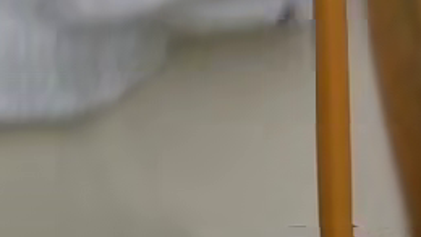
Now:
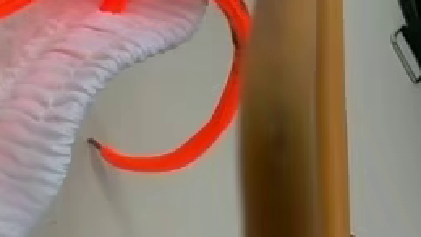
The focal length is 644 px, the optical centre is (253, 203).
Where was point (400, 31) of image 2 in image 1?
out of view
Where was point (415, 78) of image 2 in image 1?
out of view
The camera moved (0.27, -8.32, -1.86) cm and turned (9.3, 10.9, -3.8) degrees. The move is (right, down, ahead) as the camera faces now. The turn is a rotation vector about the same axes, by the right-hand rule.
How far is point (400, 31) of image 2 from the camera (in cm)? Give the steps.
In image 1: out of view, so can't triangulate
Depth by eye ≈ 40.3 cm
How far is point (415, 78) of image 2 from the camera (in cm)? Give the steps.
In image 1: out of view, so can't triangulate
Depth by eye ≈ 40.4 cm
